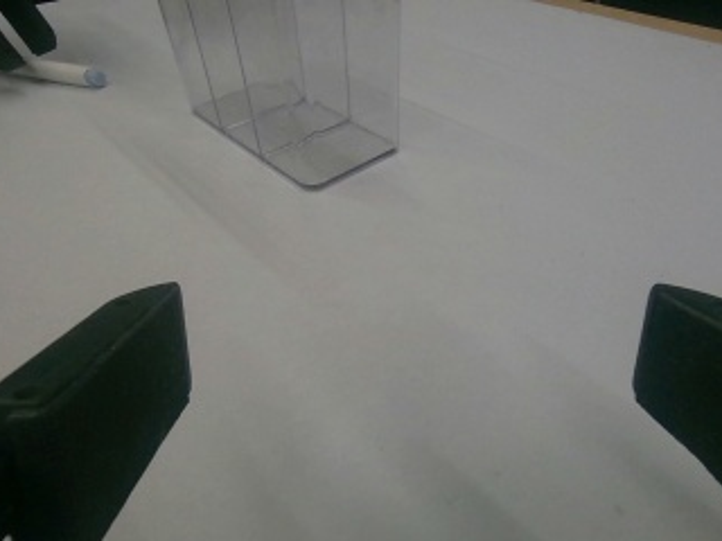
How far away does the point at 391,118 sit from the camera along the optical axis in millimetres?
243

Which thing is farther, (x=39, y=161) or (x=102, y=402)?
(x=39, y=161)

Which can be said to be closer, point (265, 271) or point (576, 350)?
point (576, 350)

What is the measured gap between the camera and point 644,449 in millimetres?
133

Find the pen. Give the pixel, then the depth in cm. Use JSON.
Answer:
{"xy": [50, 71], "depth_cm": 33.1}

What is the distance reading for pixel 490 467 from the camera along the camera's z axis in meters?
0.131

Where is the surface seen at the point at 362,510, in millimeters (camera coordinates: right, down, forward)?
(0, 61, 124)

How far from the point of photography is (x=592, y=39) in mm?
364

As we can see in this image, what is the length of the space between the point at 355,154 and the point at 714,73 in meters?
0.246

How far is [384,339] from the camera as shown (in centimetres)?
16.4

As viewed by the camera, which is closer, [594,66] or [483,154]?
[483,154]

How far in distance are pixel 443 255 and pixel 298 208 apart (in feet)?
0.227

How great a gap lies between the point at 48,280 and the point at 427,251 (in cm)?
15.0

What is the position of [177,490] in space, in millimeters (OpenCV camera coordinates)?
(-49, 58, 129)

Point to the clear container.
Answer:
[287,91]

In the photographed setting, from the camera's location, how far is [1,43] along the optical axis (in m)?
0.312

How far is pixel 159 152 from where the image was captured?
0.263m

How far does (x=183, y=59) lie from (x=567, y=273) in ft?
0.735

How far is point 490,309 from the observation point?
0.564 ft
